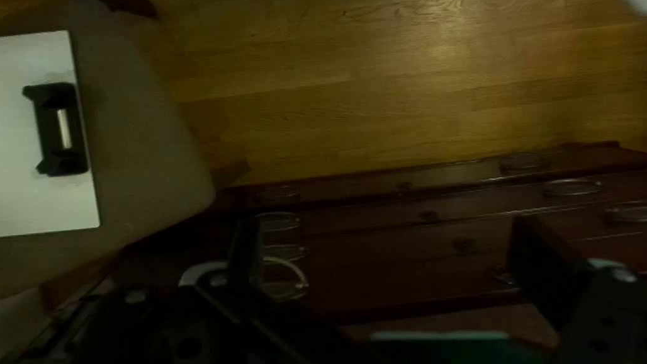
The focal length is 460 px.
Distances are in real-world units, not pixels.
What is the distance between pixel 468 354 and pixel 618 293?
1.69 inches

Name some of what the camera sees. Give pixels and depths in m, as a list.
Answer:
- black handle [50, 131]: 0.664 m

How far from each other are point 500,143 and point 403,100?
0.279m

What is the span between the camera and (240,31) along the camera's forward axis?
1.141 m

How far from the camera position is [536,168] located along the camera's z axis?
0.902 m

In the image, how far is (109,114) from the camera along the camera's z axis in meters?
0.688

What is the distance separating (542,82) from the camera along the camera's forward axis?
119.2cm

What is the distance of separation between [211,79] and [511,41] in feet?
2.492

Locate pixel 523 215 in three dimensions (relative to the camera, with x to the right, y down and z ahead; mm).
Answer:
(294, 49, 694)

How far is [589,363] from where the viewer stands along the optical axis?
78 mm

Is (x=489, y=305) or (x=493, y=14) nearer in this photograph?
(x=489, y=305)

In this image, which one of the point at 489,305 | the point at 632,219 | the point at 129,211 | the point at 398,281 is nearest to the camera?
the point at 489,305

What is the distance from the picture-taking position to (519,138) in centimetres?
121.5

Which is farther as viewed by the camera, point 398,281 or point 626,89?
point 626,89

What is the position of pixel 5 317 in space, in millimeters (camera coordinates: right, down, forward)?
(-734, 313, 1039)

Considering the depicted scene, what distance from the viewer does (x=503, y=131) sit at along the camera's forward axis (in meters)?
1.211

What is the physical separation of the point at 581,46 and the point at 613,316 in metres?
1.287

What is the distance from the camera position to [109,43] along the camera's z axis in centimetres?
67.4
